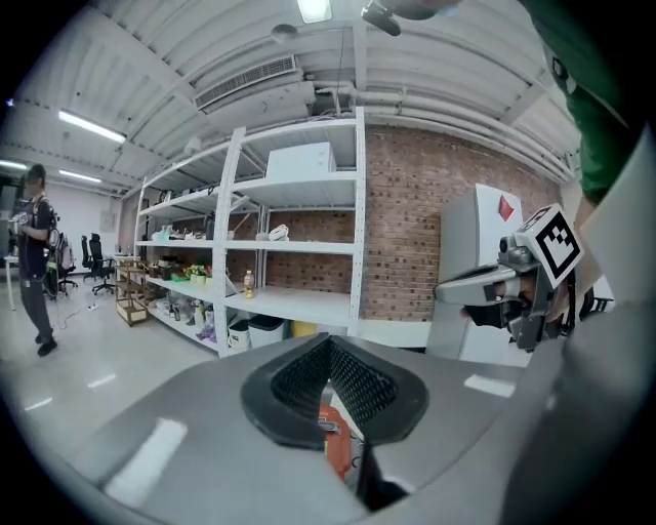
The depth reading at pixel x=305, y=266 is 1.57 meters.
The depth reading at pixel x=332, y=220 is 1.51 meters.
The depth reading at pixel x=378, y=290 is 1.45 meters.
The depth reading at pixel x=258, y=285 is 1.56 meters.
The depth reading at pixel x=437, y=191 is 1.33 meters.
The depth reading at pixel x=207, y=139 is 1.67 meters.
